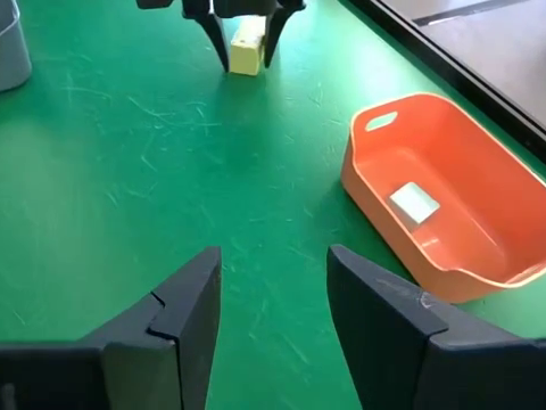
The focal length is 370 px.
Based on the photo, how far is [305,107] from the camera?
1.210ft

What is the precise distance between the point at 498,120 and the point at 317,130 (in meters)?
0.197

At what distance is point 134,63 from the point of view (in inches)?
14.52

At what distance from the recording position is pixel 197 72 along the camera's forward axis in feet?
1.230

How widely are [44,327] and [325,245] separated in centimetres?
19.8

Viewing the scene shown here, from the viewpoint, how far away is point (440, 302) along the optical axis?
74 mm

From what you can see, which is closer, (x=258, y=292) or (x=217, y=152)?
(x=258, y=292)

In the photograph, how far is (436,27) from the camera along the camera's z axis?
2.252 meters

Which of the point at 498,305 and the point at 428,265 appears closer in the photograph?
the point at 428,265

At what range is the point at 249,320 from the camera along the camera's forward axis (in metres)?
0.246

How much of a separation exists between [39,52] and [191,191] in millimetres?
231

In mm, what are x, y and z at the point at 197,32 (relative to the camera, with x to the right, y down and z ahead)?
(-86, -194, 413)

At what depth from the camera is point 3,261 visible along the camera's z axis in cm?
23.8

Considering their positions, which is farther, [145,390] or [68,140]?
[68,140]

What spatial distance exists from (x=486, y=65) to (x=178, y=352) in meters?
2.489

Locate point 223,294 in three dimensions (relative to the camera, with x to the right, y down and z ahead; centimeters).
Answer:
(-3.4, 6.1, 25.3)

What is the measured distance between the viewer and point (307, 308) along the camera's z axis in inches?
10.17

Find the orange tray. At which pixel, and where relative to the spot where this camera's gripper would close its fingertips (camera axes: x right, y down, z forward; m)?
[460, 199], offset (0.152, -0.022, 0.211)
